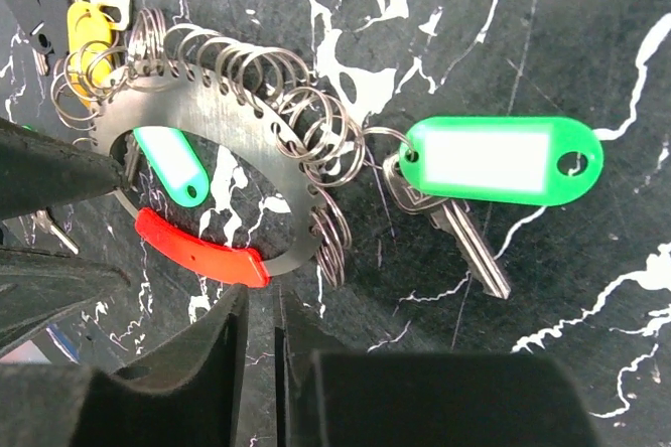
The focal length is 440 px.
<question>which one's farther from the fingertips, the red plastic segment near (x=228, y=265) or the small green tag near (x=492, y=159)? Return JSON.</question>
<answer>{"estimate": "small green tag"}</answer>
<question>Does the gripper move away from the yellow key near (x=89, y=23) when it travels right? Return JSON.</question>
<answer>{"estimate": true}</answer>
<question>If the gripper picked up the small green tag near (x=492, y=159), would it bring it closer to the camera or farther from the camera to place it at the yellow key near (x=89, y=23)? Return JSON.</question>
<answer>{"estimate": "farther"}</answer>
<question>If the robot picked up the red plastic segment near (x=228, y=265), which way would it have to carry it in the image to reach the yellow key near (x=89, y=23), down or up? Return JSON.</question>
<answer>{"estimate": "up"}</answer>
